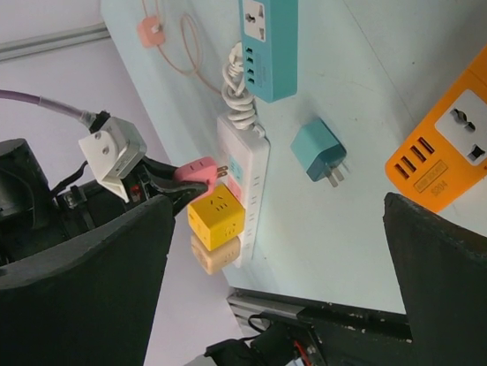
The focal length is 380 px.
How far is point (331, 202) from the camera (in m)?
0.406
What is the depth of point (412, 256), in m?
0.117
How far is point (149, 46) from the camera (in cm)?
62.6
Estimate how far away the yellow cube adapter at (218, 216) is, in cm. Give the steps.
Real span ≈ 7.4 cm
Edges: (195, 232), (238, 203)
Span in the image = √((238 - 195)² + (232 - 203)²) = 52 px
Distance = focal length · real span / span in the image = 380 · 7.4 / 52 = 54.1 cm
